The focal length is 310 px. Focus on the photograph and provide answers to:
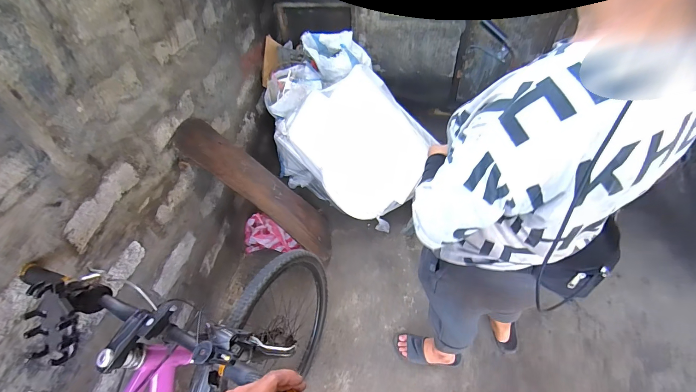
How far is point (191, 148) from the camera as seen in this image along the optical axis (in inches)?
46.93

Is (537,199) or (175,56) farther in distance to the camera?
(175,56)

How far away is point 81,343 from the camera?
0.85 metres

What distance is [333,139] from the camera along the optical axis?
5.691ft

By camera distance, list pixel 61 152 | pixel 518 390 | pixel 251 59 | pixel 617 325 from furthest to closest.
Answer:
1. pixel 251 59
2. pixel 617 325
3. pixel 518 390
4. pixel 61 152

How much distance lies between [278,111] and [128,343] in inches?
56.87

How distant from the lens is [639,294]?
1.44m

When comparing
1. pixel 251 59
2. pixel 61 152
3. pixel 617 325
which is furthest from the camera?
pixel 251 59

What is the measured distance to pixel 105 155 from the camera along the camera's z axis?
889mm

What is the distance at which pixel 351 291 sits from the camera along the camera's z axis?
1543 millimetres

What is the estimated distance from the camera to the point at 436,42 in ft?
6.90

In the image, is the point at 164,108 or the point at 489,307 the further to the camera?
the point at 164,108

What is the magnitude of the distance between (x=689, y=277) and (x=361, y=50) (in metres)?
2.09

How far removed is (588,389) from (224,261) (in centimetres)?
170.4

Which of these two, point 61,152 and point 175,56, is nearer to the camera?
point 61,152

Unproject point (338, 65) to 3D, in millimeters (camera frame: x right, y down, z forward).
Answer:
(-59, -780, 1841)

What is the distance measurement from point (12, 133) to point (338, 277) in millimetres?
1263

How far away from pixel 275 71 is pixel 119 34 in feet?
3.38

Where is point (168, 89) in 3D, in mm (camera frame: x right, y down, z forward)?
(-655, -390, 1128)

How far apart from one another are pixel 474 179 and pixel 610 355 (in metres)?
1.44

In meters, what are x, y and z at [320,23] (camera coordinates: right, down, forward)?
(-0.196, -1.208, 2.163)

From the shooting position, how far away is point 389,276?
1558 mm

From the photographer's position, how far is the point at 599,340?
133.7 centimetres
